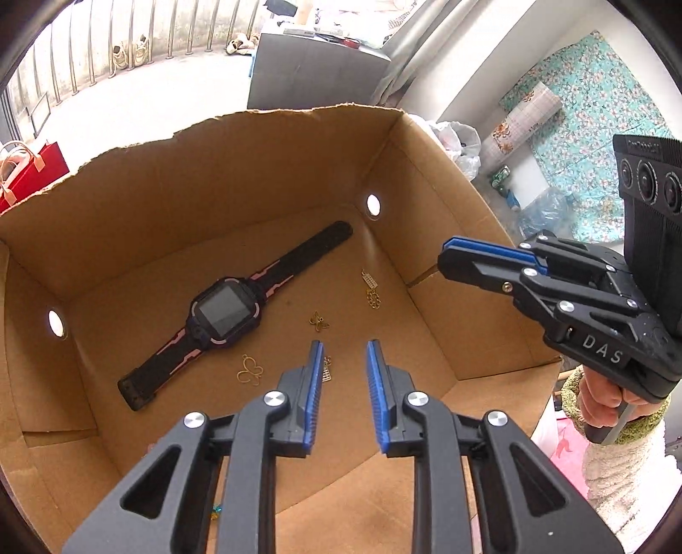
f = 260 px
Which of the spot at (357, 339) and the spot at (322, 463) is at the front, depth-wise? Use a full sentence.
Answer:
Of the spot at (357, 339) and the spot at (322, 463), the lower depth value goes to the spot at (322, 463).
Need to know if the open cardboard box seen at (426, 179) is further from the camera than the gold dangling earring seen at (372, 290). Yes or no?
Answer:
No
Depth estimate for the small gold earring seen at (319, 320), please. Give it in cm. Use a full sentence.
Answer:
The z-distance from the camera to the small gold earring seen at (319, 320) is 19.7 cm.
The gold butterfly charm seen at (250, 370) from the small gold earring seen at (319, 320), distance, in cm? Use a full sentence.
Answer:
In the real scene, the gold butterfly charm seen at (250, 370) and the small gold earring seen at (319, 320) are separated by 6.3 cm, point to point.
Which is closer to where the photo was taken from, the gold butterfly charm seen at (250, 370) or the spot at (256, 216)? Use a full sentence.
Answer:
When the gold butterfly charm seen at (250, 370) and the spot at (256, 216) are compared by distance to the camera, the closer is the gold butterfly charm seen at (250, 370).
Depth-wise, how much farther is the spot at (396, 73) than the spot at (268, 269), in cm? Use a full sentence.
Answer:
The camera's distance to the spot at (396, 73) is greater than its distance to the spot at (268, 269) by 83.0 cm.
